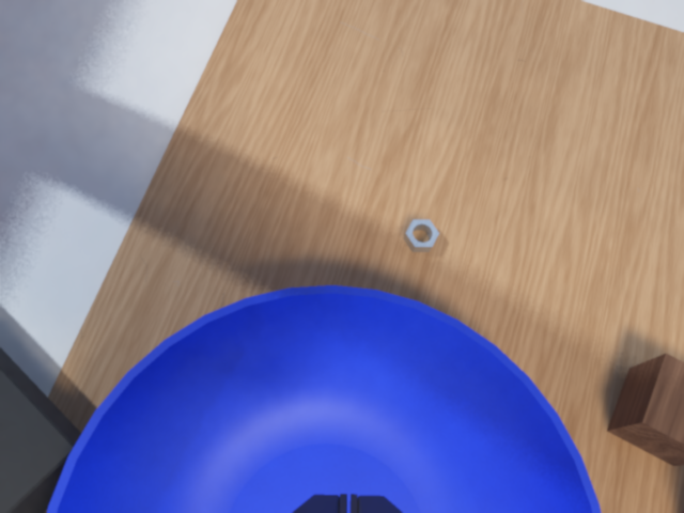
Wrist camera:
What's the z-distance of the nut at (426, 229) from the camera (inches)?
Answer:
11.7 in
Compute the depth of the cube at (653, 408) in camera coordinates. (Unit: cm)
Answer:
25.0 cm
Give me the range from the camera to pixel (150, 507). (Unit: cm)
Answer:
23.8 cm
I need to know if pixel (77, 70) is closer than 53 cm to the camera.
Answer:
yes
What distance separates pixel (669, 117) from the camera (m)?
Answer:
0.332 m
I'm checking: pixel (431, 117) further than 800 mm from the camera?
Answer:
no
